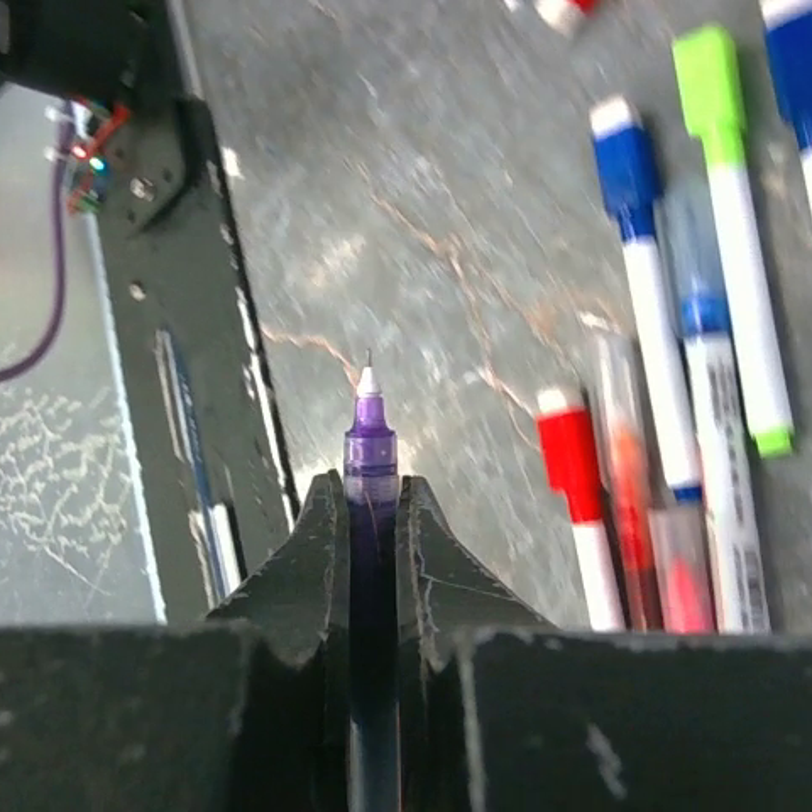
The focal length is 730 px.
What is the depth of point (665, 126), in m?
0.20
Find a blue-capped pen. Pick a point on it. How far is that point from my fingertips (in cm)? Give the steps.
Where the fingertips would meet: pixel (379, 491), depth ≈ 15.0 cm
Blue-capped pen: pixel (621, 139), depth ≈ 20.0 cm
Ahead = object depth - fingertip depth = 20.0 - 15.0 = 5.0 cm
Right of the fingertips ≈ 6.6 cm
Down from the fingertips ≈ -9.0 cm
Straight-line distance = √(ahead² + right² + down²) = √(5.0² + 6.6² + (-9.0)²) = 12.2 cm
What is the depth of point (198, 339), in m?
0.36
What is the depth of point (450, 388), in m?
0.26
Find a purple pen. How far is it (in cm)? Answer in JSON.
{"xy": [373, 481], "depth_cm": 13.2}
